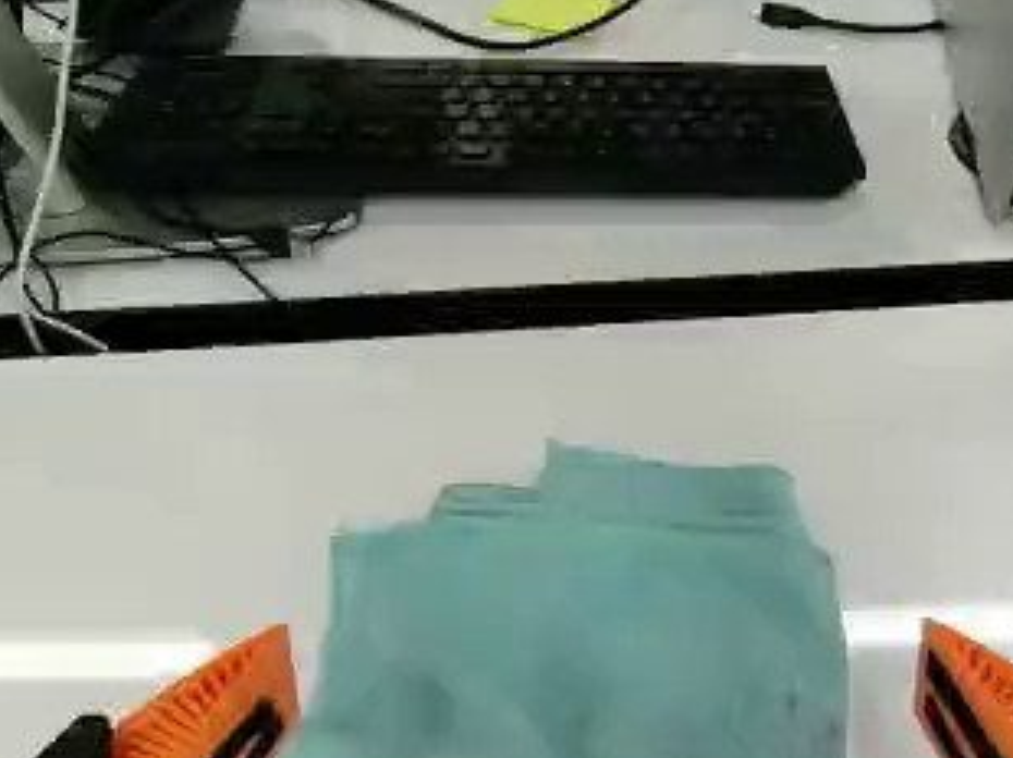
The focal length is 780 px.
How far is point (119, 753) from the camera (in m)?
0.129
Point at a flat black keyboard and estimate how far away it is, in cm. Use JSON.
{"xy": [501, 138], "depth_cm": 44.5}
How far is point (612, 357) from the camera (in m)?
0.403
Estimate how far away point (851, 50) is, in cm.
54.0
